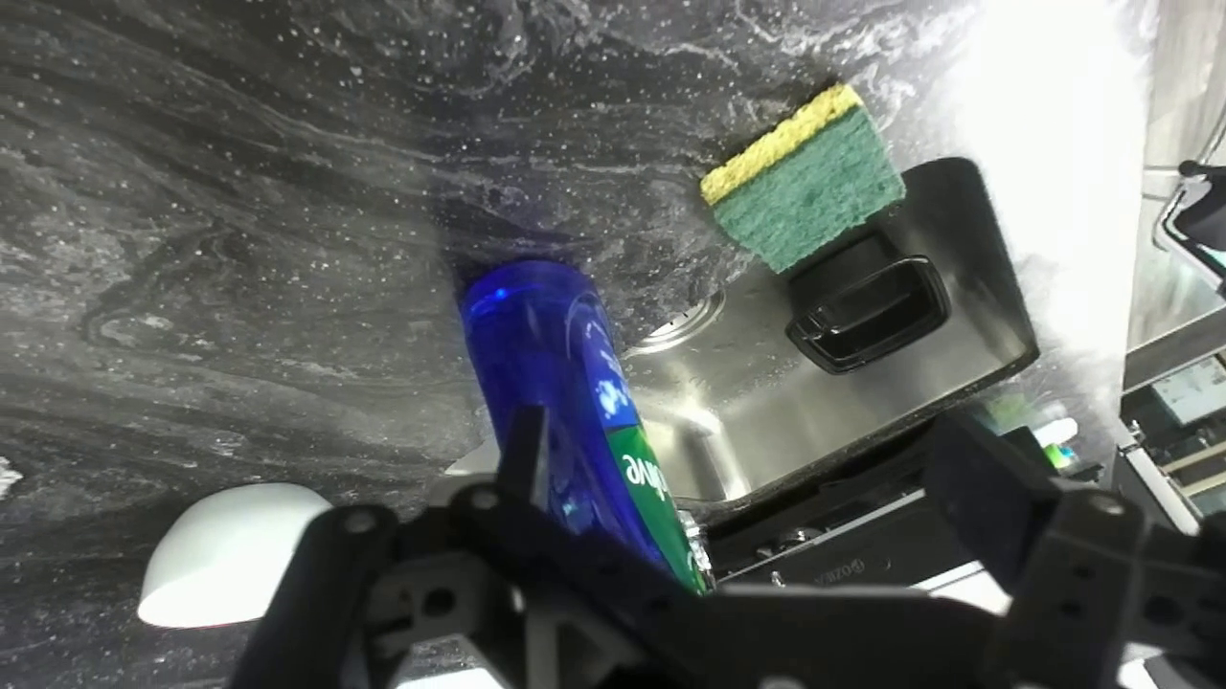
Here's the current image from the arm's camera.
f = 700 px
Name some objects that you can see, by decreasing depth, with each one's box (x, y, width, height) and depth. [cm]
- stainless steel sink: [623, 159, 414, 347]; 95.8 cm
- white bowl: [137, 483, 193, 145]; 37.4 cm
- green and yellow sponge: [700, 83, 205, 190]; 29.5 cm

